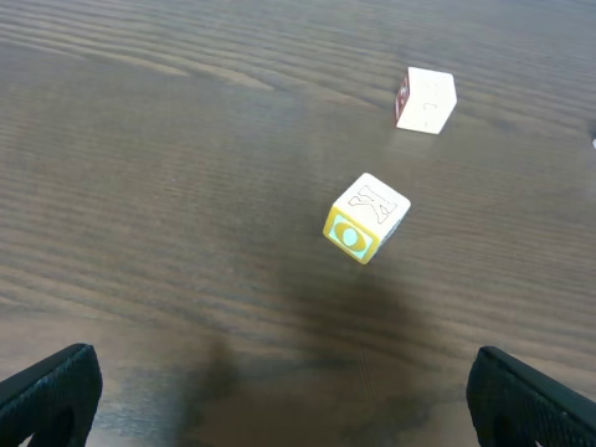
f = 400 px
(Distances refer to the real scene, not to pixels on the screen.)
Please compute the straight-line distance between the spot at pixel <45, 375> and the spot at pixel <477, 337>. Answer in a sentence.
The distance separating the spot at pixel <45, 375> and the spot at pixel <477, 337> is roughly 195 millimetres.
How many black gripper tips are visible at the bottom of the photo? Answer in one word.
Two
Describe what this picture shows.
A robot's or hand-held gripper's black tips are seen from above a dark wood-grain surface with a couple of small white-topped blocks on it.
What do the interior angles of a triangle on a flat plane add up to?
They add up to 180 degrees.
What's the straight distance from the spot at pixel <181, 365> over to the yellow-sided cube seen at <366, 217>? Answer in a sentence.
The distance from the spot at pixel <181, 365> to the yellow-sided cube seen at <366, 217> is 112 millimetres.
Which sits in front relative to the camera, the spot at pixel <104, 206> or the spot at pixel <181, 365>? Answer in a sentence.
Between the spot at pixel <181, 365> and the spot at pixel <104, 206>, the nearer to the camera turns out to be the spot at pixel <181, 365>.
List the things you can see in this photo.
Two small blocks on a dark wooden surface, two black gripper tips, and a sliver of another object at the right edge.
